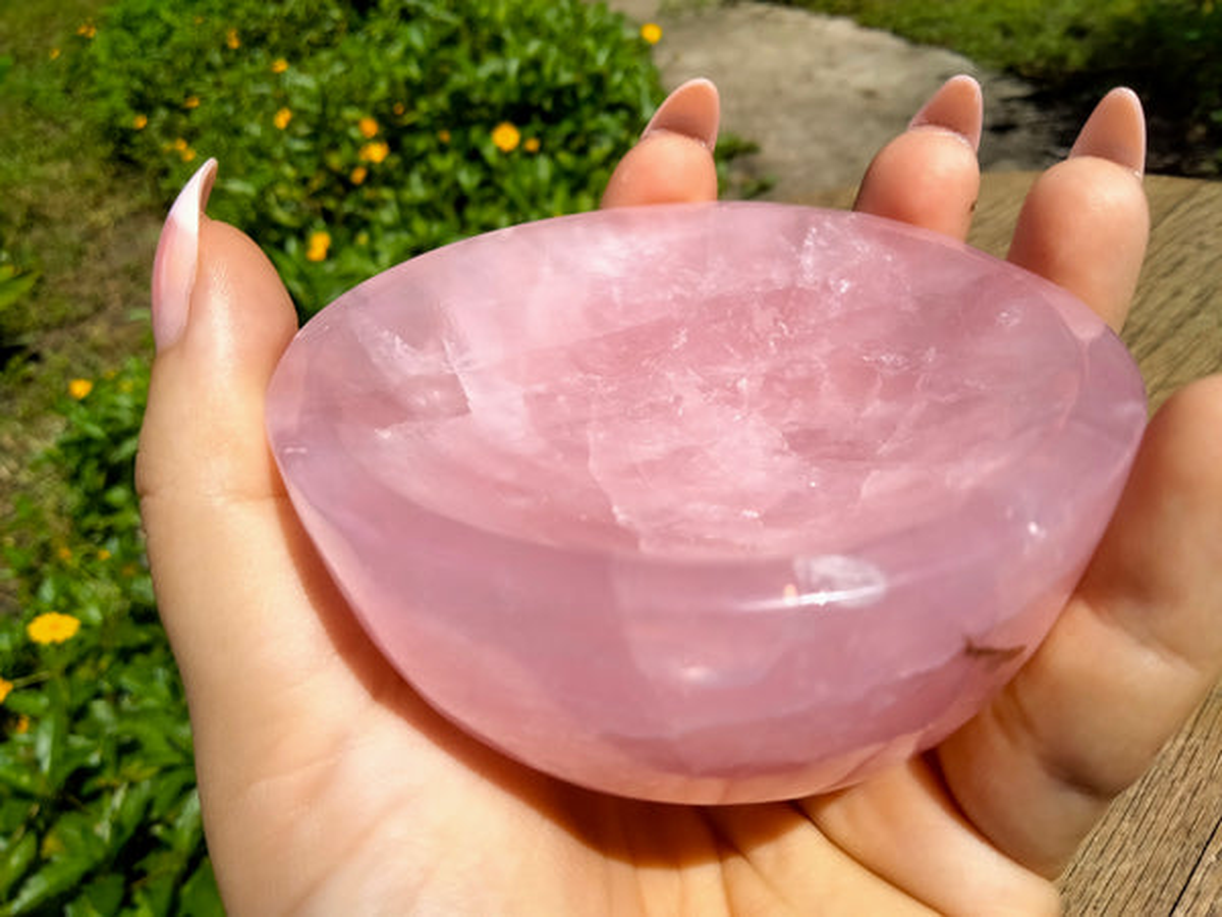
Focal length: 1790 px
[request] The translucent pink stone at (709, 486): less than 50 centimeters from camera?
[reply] yes
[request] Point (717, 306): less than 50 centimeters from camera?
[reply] yes
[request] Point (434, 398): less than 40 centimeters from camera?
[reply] yes
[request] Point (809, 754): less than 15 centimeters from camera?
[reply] no
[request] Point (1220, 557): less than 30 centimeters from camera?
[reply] yes
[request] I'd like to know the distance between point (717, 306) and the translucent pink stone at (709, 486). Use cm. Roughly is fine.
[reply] 4 centimeters
